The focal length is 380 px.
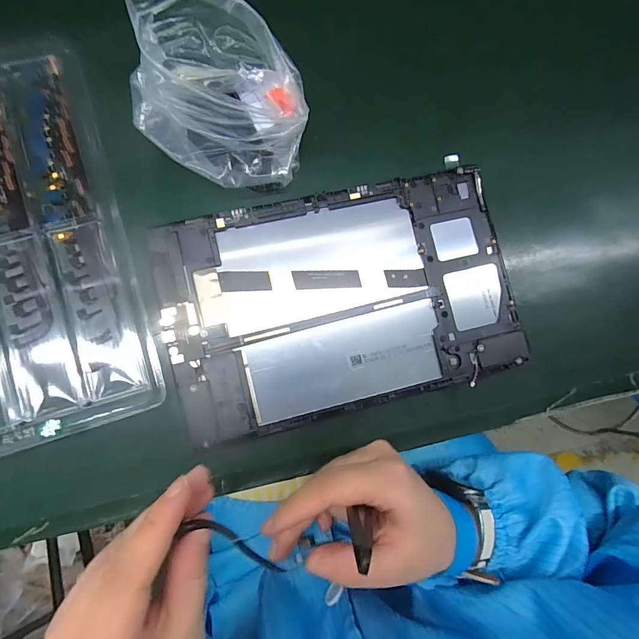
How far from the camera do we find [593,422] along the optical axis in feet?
3.396

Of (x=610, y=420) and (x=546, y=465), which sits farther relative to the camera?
(x=610, y=420)

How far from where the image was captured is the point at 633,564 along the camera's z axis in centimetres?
22.6

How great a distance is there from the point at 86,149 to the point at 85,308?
11.8cm

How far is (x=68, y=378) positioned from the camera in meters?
0.261

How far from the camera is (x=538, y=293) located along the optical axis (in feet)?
1.020

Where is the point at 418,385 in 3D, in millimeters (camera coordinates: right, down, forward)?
(69, 46, 267)

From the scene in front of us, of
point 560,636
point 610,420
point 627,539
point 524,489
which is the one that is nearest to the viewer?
point 560,636

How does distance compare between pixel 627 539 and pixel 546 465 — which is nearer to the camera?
pixel 627 539

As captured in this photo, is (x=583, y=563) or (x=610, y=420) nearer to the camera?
(x=583, y=563)

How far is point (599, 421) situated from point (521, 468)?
3.148ft

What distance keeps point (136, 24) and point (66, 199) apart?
12.3 centimetres

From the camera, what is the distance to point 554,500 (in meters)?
0.262

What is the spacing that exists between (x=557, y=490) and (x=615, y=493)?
0.259 feet

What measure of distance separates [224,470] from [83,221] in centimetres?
20.1

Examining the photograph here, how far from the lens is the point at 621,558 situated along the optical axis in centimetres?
23.2

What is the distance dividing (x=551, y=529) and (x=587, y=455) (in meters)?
1.000

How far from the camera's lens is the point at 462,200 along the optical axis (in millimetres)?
283

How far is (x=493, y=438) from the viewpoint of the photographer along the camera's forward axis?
106.0 cm

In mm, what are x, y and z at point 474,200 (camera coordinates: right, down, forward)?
(114, -88, 282)

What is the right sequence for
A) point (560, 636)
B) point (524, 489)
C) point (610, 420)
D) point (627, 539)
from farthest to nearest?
point (610, 420)
point (524, 489)
point (627, 539)
point (560, 636)

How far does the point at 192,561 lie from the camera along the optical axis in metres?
0.169

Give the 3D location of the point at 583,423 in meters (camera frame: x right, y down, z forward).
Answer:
(0.724, 0.284, 1.055)
